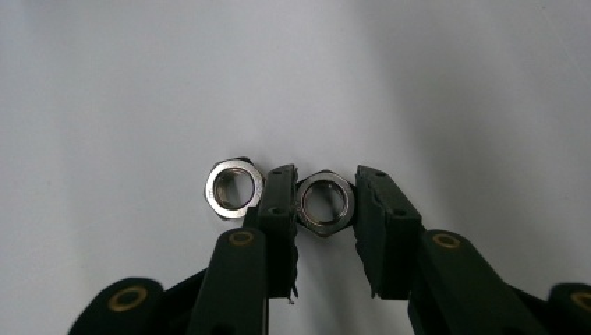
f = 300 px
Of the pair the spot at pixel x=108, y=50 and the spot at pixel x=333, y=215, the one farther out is the spot at pixel x=108, y=50.
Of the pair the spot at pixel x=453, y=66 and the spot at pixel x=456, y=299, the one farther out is the spot at pixel x=453, y=66.
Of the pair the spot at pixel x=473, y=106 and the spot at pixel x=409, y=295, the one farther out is the spot at pixel x=473, y=106.
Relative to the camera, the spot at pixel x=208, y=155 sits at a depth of 12.1 centimetres.
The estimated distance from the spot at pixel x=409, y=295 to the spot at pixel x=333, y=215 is 3.4 centimetres.
